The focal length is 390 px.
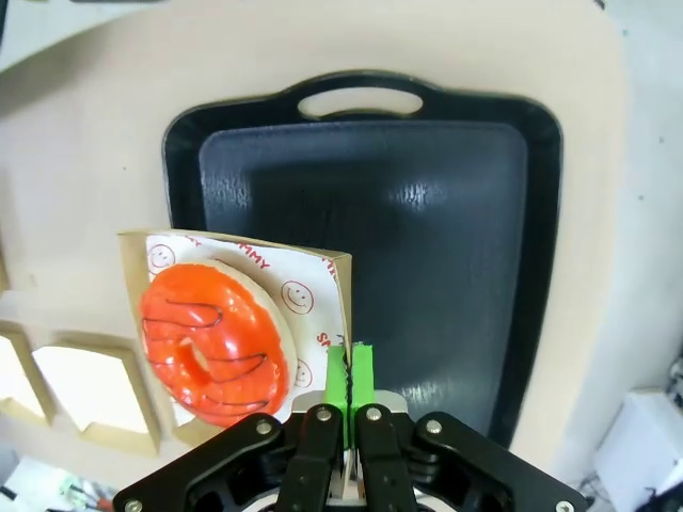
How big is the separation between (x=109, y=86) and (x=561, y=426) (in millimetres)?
562

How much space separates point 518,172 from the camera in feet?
0.88

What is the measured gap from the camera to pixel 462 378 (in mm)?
332

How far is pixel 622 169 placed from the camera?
26.1cm

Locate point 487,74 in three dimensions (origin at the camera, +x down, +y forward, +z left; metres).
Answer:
(-0.140, 0.248, -0.107)

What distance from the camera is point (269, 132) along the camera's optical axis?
26.9cm

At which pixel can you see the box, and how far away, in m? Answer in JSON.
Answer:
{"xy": [320, 267], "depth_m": 0.154}

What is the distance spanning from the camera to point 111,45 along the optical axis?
9.83 inches

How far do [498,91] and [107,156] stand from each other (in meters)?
0.32

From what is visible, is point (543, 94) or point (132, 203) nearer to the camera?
point (543, 94)

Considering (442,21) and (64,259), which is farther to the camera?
(64,259)

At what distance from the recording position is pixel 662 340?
1277 mm

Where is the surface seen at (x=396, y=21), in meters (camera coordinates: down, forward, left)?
(-0.176, 0.240, -0.039)

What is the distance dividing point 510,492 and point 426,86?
0.748 feet

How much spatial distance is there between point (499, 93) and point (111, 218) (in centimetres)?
33.0

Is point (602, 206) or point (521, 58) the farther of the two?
point (602, 206)

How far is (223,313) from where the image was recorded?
15.3 cm

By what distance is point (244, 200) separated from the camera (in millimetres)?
286
